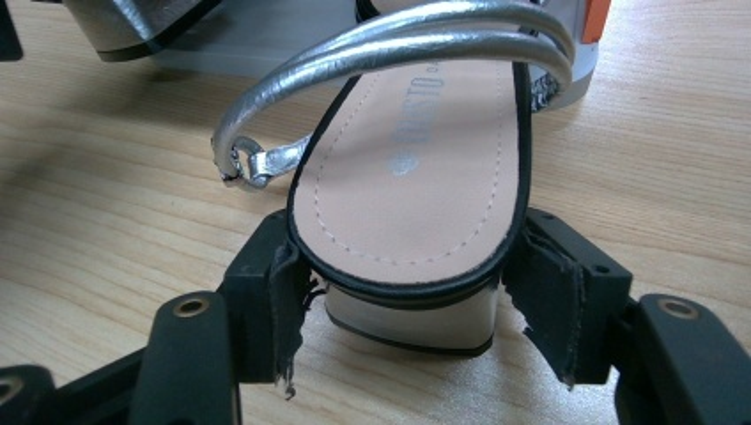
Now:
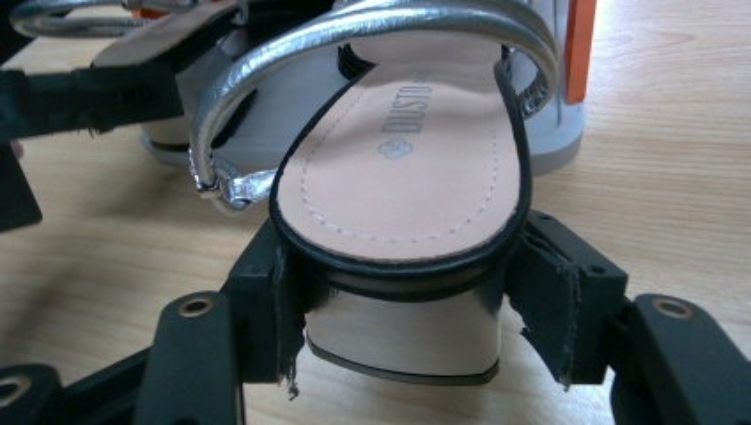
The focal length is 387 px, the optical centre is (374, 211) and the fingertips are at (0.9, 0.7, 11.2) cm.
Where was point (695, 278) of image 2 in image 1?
[681, 217]
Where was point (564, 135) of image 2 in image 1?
[573, 71]
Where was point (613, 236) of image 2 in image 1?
[608, 173]
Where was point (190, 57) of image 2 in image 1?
out of view
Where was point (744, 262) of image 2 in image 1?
[731, 207]
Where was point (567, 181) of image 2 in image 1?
[570, 119]
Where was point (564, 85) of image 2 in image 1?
[581, 25]
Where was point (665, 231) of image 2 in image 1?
[659, 172]
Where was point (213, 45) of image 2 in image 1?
out of view
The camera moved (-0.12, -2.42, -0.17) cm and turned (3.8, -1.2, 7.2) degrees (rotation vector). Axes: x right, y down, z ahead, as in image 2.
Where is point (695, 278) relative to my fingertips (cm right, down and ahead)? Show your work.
Same point in image 1: (681, 217)
Lens distortion: small
Without the rotation = (681, 217) rotated by (-3.8, 1.2, -7.2) degrees = (694, 203)
Shift in y = 203 − 278 = -75 px
Pixels from centre = 203 − 211 = -8 px
Depth = (focal length × move down − pixels from centre × move ahead) / shift = (387 × (-2.42) − (-8) × (-0.17)) / (-75) = (-936.54 − 1.36) / (-75) = -937.9 / (-75) = 12.5 cm
Right of the camera = (x − centre x) × depth / focal length = (695 − 374) × 12.5 / 387 = 10.4 cm
Down from the camera = (y − centre y) × depth / focal length = (278 − 211) × 12.5 / 387 = 2.2 cm
Offset = (right, down, depth) − fingertips = (10.4, 2.2, 12.5) − (0.9, 0.7, 11.2) = (9.5, 1.5, 1.3) cm
Between the fingers? no
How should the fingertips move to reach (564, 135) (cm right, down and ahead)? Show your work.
Same point in image 1: (573, 71)
Lens distortion: small
Without the rotation = (573, 71) rotated by (-3.8, 1.2, -7.2) degrees = (561, 74)
Shift in y = 74 − 135 = -61 px
Pixels from centre = 74 − 211 = -137 px
Depth = (focal length × move down − pixels from centre × move ahead) / shift = (387 × (-2.42) − (-137) × (-0.17)) / (-61) = (-936.54 − 23.29) / (-61) = -959.83 / (-61) = 15.7 cm
Right of the camera = (x − centre x) × depth / focal length = (564 − 374) × 15.7 / 387 = 7.7 cm
Down from the camera = (y − centre y) × depth / focal length = (135 − 211) × 15.7 / 387 = -3.1 cm
Offset = (right, down, depth) − fingertips = (7.7, -3.1, 15.7) − (0.9, 0.7, 11.2) = (6.8, -3.8, 4.5) cm
Between the fingers? no
